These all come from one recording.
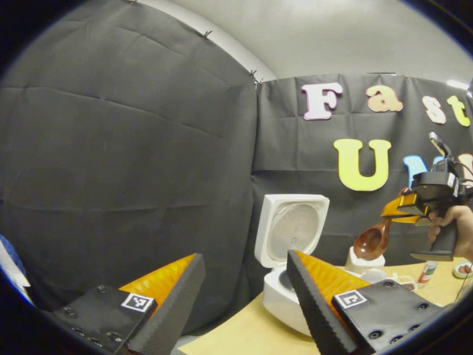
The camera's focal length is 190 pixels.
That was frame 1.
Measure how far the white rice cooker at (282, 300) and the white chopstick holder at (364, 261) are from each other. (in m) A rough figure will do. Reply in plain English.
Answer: Taking depth into account, the white rice cooker at (282, 300) and the white chopstick holder at (364, 261) are 0.34 meters apart.
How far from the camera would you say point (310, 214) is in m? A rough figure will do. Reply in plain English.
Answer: In this image, the depth of point (310, 214) is roughly 0.53 meters.
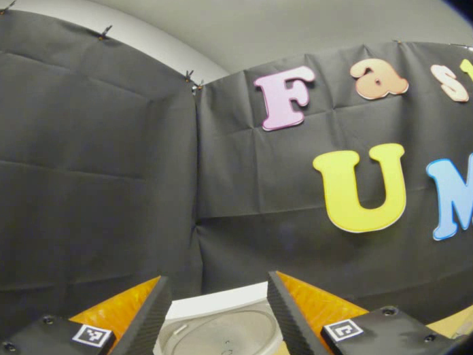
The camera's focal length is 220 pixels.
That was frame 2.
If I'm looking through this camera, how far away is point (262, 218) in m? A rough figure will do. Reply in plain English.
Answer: The estimated depth of point (262, 218) from the camera is 0.82 meters.
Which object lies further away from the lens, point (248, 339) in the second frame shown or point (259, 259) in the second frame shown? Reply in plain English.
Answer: Of the pair point (248, 339) in the second frame shown and point (259, 259) in the second frame shown, the one farther out is point (259, 259) in the second frame shown.
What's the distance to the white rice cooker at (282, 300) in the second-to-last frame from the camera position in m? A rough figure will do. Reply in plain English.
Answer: The distance from the camera to the white rice cooker at (282, 300) in the second-to-last frame is 0.37 meters.
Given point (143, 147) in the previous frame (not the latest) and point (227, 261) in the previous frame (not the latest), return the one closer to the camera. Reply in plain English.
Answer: Of point (143, 147) in the previous frame (not the latest) and point (227, 261) in the previous frame (not the latest), nearest the camera position is point (143, 147) in the previous frame (not the latest).
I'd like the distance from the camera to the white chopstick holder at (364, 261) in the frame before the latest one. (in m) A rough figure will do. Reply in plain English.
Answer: The z-distance from the camera to the white chopstick holder at (364, 261) in the frame before the latest one is 0.46 meters.
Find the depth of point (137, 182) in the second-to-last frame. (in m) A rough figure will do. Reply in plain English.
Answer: Along the camera's viewing axis, point (137, 182) in the second-to-last frame is 0.60 meters out.
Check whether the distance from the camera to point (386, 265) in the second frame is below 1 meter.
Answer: yep
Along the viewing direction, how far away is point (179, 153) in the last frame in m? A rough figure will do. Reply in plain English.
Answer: Point (179, 153) in the last frame sits 1.00 meters from the camera.
